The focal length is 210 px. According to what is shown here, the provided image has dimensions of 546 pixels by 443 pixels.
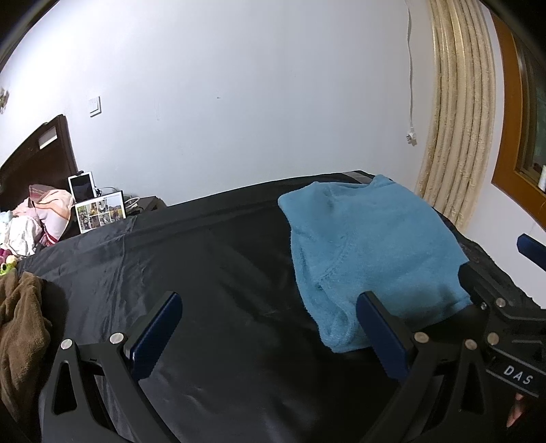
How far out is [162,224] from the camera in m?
0.359

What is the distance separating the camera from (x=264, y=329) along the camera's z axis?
0.639 ft

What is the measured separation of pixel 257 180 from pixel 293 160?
0.189 m

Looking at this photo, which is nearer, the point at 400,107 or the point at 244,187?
the point at 244,187

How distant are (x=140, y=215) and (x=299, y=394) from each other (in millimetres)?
432

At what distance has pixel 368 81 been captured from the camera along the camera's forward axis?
27.14 inches

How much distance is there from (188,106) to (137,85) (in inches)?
11.40

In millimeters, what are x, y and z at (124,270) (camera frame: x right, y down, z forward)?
(-215, 58, 257)

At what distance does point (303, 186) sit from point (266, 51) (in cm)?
64.8

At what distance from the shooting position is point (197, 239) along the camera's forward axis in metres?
0.318

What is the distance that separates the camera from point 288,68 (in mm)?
666

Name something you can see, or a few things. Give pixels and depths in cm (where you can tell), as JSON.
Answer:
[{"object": "black sheet-covered bench", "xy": [212, 273], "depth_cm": 25.9}, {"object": "garment", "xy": [375, 245]}, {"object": "white wall", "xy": [239, 102], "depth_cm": 74.4}]

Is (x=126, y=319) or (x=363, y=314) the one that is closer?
(x=363, y=314)

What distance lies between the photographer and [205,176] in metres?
0.915

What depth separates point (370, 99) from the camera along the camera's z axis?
2.436ft

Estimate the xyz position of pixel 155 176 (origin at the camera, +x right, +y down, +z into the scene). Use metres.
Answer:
(-0.541, -0.264, 0.879)

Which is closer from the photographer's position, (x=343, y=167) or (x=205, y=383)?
(x=205, y=383)

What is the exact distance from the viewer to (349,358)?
16.2cm
